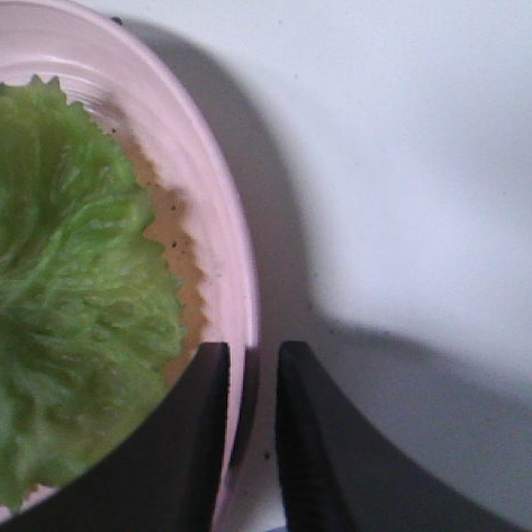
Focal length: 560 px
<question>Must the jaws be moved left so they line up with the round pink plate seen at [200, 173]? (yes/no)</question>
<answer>Yes</answer>
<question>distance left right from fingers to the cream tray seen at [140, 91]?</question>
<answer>3.4 cm to the left</answer>
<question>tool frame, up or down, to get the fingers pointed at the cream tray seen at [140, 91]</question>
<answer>Up</answer>
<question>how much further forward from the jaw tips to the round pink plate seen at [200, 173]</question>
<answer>~5.4 cm</answer>
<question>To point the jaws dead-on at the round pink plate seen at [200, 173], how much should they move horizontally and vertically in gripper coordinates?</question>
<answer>1.5 cm to the left, 3.3 cm up</answer>
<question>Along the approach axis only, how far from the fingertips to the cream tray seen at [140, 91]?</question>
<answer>~7.2 cm</answer>
